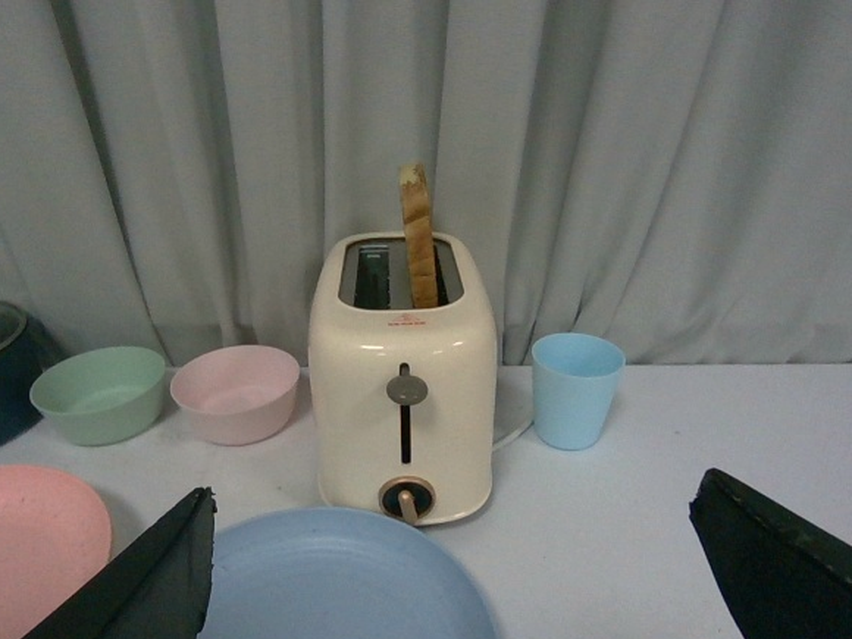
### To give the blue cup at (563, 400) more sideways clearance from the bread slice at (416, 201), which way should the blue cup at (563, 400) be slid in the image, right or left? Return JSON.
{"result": "right"}

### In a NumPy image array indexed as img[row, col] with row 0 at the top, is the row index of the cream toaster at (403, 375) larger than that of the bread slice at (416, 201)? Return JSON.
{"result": "yes"}

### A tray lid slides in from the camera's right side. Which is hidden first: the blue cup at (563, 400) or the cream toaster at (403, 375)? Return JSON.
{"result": "the blue cup"}

